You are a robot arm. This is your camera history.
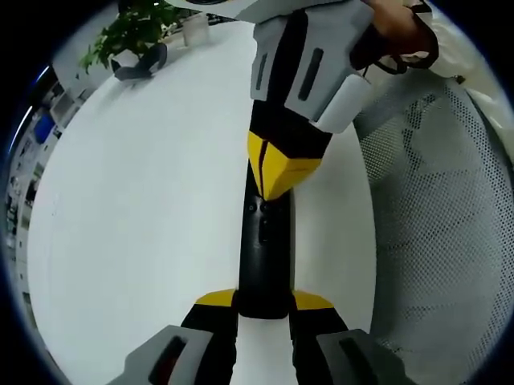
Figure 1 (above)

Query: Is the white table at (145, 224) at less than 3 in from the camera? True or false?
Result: False.
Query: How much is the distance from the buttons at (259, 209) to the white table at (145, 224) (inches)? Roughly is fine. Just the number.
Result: 5
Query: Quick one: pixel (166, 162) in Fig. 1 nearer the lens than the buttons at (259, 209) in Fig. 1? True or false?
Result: False.
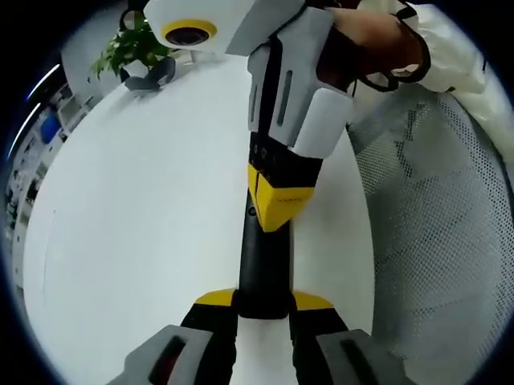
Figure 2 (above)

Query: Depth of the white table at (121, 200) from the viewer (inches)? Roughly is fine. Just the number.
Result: 6
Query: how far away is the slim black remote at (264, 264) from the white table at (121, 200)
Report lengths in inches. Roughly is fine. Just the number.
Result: 8
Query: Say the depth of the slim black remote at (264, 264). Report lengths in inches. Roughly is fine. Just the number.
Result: 5
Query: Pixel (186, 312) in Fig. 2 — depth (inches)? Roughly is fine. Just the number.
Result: 4
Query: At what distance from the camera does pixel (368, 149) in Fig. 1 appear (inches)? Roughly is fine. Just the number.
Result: 7
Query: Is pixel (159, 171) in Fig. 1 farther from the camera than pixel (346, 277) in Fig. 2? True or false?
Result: True.
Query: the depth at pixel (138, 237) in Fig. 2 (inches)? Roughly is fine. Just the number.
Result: 6
